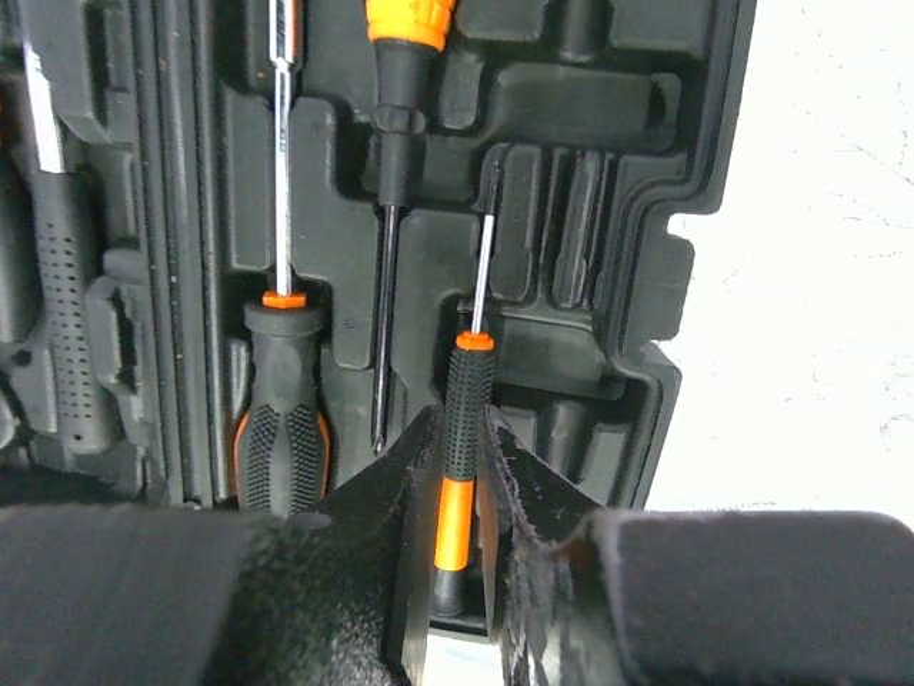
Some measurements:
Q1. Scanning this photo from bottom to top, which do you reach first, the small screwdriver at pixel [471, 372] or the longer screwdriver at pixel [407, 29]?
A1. The small screwdriver.

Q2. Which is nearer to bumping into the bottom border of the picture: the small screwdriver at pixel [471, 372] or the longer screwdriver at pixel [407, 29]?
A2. The small screwdriver.

